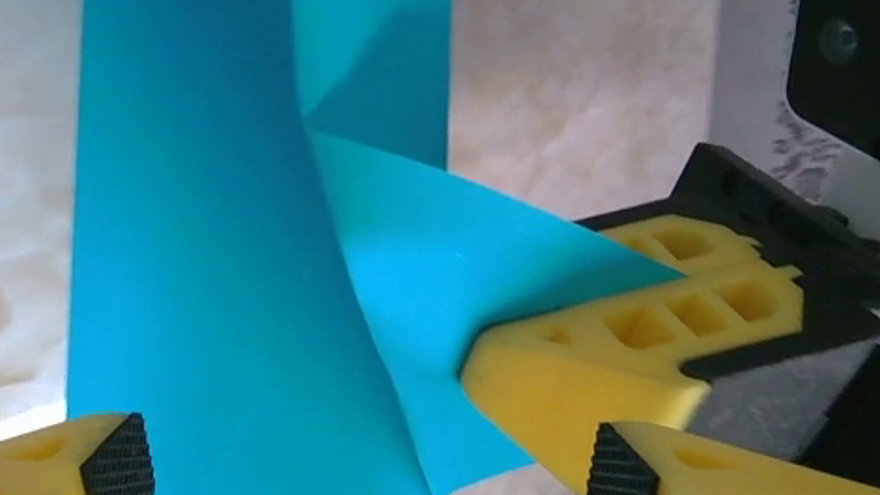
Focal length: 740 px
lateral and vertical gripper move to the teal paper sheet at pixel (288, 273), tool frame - 2.5 centimetres left and 4.9 centimetres down
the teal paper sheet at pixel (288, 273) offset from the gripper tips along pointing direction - 11.9 centimetres
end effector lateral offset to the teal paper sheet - 2.5 centimetres left
